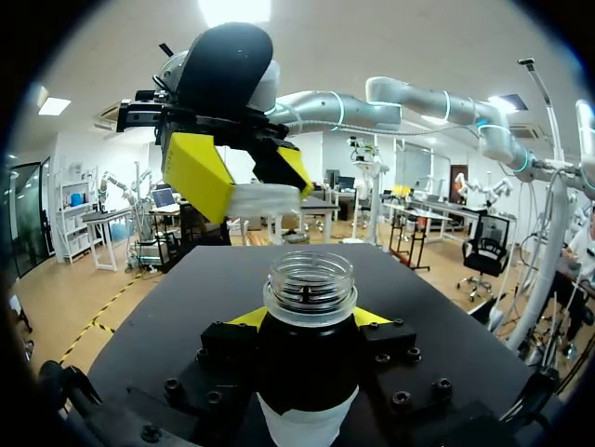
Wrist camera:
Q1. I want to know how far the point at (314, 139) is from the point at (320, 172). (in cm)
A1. roughly 85.9 cm

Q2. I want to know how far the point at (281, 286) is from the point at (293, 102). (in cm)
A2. roughly 46.2 cm

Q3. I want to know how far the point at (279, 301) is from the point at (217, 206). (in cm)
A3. roughly 4.8 cm

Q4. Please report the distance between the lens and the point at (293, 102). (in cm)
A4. roughly 40.5 cm

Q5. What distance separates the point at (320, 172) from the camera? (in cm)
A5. roughly 461.5 cm

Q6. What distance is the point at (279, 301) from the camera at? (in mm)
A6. roughly 83 mm

